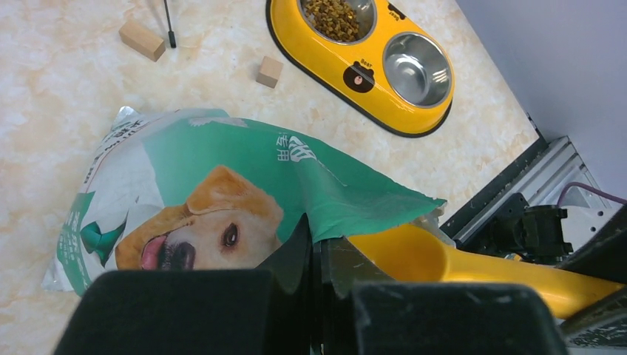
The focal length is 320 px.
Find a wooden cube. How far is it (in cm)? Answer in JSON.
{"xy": [268, 74], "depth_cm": 47.0}
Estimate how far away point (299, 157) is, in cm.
16.4
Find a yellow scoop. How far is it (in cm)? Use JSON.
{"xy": [404, 249], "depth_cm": 17.5}
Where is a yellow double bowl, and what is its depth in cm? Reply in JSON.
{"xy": [386, 70], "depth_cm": 52.1}
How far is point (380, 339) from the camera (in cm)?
3.0
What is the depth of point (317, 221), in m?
0.121
